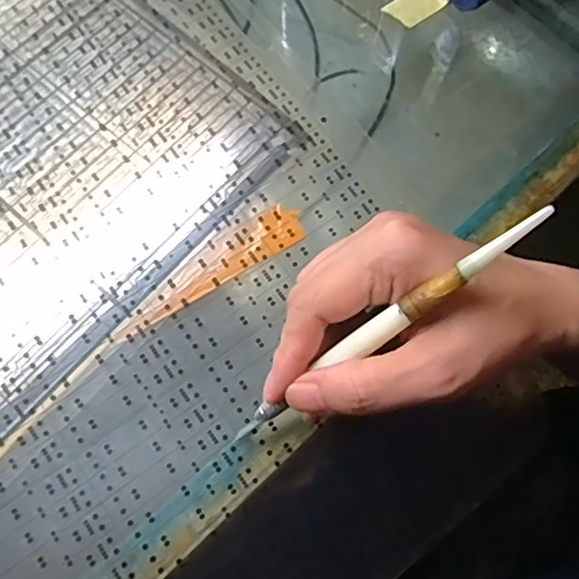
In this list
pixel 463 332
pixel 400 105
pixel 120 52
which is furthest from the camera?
pixel 400 105

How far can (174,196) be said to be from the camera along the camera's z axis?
286mm

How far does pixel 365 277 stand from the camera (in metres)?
0.219

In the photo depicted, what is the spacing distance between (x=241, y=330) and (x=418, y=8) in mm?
214

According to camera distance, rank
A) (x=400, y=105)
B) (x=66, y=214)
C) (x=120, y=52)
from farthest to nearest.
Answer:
(x=400, y=105) > (x=120, y=52) > (x=66, y=214)

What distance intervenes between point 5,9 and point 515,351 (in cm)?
31.2

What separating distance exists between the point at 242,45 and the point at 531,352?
8.40 inches

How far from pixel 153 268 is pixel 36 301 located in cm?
5.4

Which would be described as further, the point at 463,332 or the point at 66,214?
the point at 66,214

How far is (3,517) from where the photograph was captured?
24.1 centimetres

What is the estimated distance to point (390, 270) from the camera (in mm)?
217

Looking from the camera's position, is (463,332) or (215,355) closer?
(463,332)

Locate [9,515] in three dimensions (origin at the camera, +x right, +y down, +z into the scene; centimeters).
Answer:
(-11.4, 9.2, 24.2)

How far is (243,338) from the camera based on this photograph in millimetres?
269

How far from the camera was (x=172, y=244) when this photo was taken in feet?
0.914

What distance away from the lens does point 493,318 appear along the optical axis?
22.1cm

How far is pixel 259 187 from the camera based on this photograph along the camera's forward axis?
0.291 meters

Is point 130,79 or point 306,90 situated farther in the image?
point 306,90

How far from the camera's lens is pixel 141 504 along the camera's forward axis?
243 mm

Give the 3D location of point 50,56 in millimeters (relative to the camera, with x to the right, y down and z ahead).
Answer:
(-125, -122, 312)

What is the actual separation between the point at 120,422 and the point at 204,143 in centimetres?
14.0

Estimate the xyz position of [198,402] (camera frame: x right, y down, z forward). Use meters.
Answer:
(-0.039, 0.049, 0.259)
